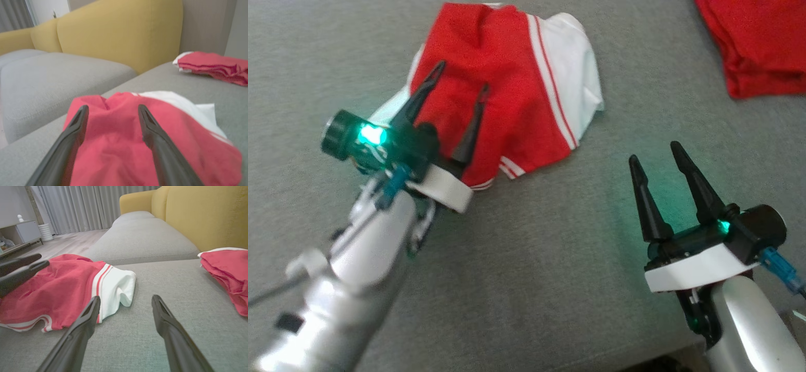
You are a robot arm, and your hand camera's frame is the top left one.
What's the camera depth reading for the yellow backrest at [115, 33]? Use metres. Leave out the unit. 0.691
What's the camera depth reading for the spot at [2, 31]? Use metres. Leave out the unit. 2.282
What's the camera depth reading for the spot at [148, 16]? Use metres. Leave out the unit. 0.554
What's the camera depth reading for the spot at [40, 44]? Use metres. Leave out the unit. 1.751
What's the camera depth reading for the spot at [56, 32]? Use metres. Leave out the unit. 1.261
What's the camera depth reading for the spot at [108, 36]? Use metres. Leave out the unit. 0.733
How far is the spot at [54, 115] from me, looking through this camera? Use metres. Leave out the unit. 0.374
